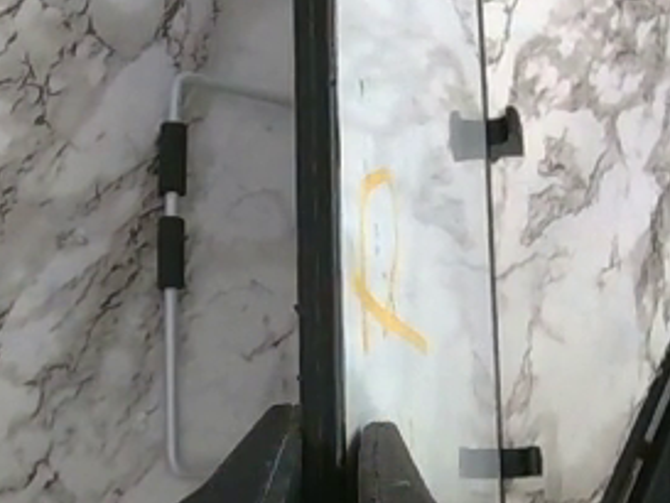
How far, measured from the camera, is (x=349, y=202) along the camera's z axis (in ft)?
0.49

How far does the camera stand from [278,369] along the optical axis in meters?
0.38

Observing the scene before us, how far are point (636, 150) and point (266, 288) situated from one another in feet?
0.87

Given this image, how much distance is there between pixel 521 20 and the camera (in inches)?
19.96

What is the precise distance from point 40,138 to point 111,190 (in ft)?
0.10

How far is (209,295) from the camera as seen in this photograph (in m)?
0.37

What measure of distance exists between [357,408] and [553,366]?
13.56 inches

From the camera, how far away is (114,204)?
13.89 inches

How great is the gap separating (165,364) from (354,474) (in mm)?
228

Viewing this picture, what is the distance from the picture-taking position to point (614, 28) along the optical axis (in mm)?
553

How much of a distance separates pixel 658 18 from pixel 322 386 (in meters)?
0.52

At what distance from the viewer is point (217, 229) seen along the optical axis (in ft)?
1.23

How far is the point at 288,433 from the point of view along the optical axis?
0.13 metres

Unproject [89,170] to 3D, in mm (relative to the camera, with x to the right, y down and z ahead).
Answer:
(-88, -28, 350)

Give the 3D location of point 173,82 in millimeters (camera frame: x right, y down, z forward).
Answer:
(-62, -64, 377)

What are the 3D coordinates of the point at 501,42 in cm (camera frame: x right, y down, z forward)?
(8.5, -10.5, 49.4)

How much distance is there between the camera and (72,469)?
32.4 centimetres
